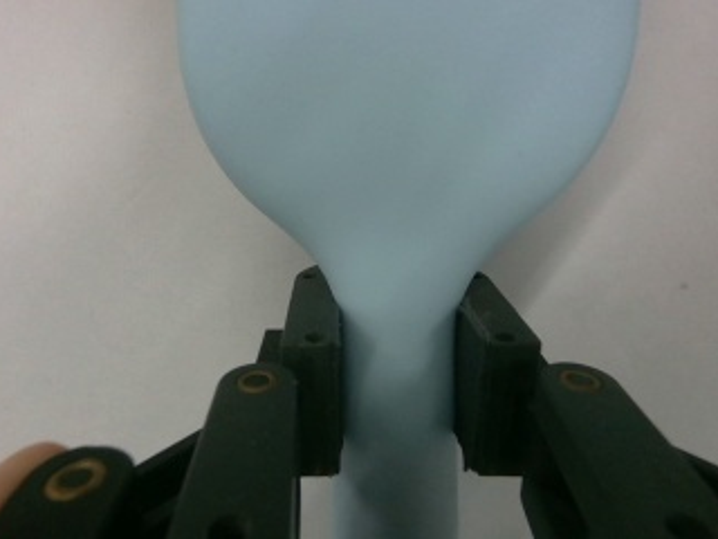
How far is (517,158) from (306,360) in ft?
0.135

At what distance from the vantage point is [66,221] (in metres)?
0.148

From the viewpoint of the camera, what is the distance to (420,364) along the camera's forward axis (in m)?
0.082

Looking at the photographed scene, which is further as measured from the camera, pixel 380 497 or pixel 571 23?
pixel 380 497

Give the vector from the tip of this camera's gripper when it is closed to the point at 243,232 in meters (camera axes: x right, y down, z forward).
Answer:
(-0.041, -0.018, 0.027)

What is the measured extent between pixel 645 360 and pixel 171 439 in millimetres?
131

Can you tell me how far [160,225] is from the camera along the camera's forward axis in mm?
144

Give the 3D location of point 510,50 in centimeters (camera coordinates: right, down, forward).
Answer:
(2.0, -2.8, 6.3)

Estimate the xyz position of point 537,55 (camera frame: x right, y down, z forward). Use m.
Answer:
(0.023, -0.028, 0.064)

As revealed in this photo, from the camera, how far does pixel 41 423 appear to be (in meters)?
0.144

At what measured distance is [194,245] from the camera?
0.143m

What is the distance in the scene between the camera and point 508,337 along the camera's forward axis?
0.242 feet

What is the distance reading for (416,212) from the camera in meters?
0.070

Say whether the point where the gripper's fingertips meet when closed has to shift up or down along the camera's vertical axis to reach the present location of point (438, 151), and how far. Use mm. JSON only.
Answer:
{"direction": "up", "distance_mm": 24}

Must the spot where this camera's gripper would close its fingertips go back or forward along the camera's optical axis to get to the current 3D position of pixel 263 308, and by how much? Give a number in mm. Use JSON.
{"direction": "forward", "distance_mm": 25}

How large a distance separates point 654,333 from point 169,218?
138mm

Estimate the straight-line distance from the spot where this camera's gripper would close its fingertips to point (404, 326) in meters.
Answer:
0.035

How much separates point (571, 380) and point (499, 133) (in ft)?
0.117

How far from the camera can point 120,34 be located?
151 mm

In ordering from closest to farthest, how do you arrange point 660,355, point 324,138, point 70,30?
point 324,138, point 660,355, point 70,30

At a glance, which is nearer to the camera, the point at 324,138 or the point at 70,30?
the point at 324,138

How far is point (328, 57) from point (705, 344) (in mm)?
120

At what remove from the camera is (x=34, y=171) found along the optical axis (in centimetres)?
15.1

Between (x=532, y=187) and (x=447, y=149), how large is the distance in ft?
0.045

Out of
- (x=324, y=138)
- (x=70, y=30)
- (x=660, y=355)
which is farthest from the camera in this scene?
(x=70, y=30)

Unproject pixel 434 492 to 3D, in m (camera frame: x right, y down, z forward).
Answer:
(0.013, 0.040, 0.087)

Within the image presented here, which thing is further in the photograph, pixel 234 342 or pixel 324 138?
pixel 234 342
